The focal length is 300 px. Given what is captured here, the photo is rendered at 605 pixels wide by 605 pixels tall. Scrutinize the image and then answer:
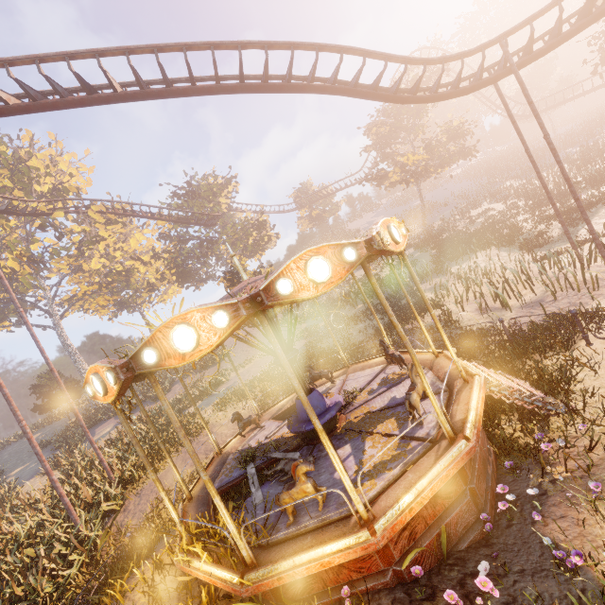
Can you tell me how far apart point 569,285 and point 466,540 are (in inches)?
405

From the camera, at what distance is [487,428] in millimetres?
7477

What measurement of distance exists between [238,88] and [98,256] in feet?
114

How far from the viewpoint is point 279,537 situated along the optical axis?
4938 millimetres

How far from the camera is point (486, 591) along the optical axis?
3859 millimetres

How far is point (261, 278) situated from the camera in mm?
6789

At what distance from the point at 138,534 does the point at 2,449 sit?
43058 mm

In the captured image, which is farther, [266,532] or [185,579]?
[185,579]

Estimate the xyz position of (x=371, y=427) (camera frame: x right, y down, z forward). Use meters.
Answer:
(1.53, 2.80, 6.77)

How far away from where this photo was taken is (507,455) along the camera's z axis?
624 cm

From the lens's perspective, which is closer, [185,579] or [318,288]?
[318,288]

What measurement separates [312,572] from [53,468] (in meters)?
26.0

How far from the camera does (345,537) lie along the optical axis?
4.14m

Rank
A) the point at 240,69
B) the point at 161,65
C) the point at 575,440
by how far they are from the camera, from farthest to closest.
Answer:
the point at 240,69
the point at 161,65
the point at 575,440

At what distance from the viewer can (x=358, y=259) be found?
4.52m

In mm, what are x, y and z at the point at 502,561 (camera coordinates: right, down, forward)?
(3021, 3920, 4570)

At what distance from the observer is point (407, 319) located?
1552 centimetres

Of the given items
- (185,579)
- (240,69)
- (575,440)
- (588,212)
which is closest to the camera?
(185,579)

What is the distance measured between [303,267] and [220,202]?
126 feet

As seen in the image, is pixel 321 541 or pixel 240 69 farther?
pixel 240 69

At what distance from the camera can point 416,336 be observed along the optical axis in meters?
14.5

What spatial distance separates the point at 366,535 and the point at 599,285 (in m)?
12.2

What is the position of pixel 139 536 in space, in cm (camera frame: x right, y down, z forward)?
(-459, 659, 852)
